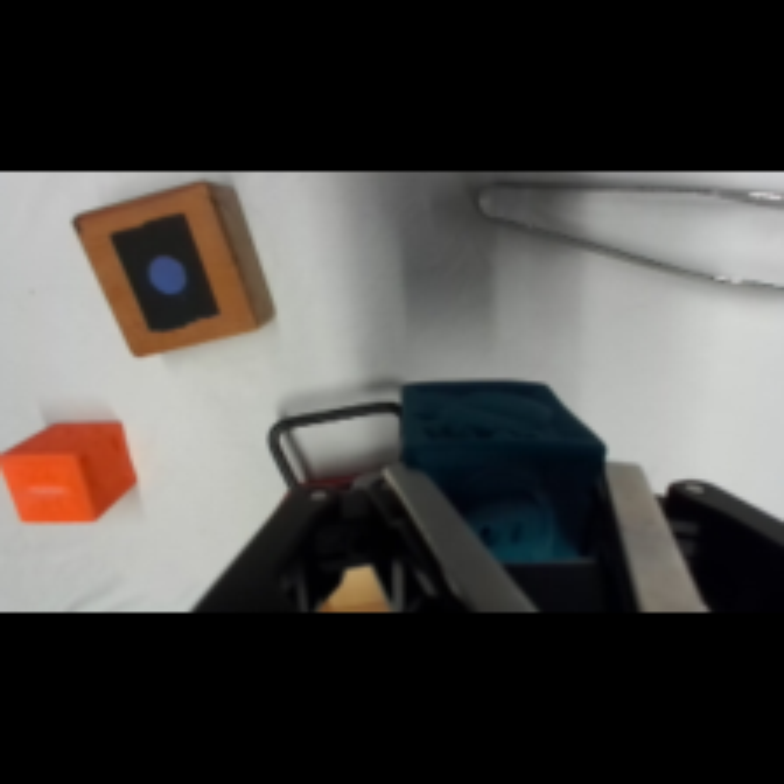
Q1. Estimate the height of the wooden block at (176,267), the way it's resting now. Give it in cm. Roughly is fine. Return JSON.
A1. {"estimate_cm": 4}

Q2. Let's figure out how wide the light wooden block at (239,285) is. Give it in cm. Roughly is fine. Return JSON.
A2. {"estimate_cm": 9}

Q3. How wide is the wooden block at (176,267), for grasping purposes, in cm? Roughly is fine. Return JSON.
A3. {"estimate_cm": 9}

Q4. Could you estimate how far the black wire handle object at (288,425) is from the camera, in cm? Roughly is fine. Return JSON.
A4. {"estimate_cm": 30}

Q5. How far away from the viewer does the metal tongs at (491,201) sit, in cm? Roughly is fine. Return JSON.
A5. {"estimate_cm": 27}

